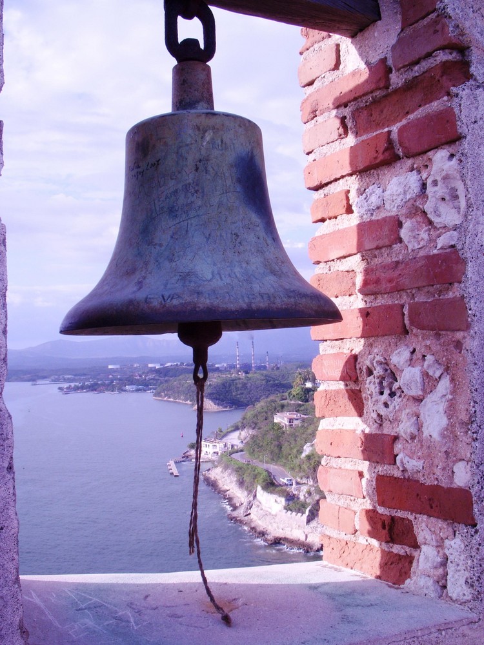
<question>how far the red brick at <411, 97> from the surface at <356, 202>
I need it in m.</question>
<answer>about 0.217 m</answer>
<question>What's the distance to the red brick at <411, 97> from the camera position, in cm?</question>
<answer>about 155.4 cm</answer>
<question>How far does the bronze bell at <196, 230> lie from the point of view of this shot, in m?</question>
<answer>about 1.334 m</answer>
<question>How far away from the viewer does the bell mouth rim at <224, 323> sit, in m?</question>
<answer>about 1.570 m</answer>
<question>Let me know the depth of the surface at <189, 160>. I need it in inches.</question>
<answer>about 53.8 in</answer>
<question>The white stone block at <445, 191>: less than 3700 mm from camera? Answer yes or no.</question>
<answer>yes</answer>
